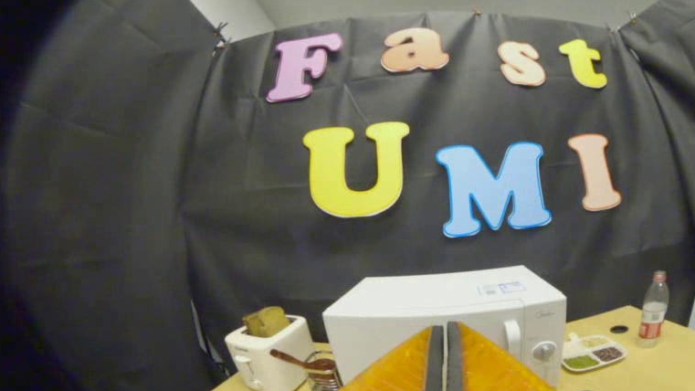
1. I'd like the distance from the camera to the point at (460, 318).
40.8 cm.
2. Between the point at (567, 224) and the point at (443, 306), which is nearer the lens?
The point at (443, 306).
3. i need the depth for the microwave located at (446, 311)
42.3 cm.
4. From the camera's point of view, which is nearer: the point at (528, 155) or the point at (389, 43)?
The point at (528, 155).
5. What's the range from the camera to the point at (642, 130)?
67.5 cm.
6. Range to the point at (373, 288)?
63.8 cm.
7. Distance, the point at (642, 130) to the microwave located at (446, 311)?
113.9 cm.
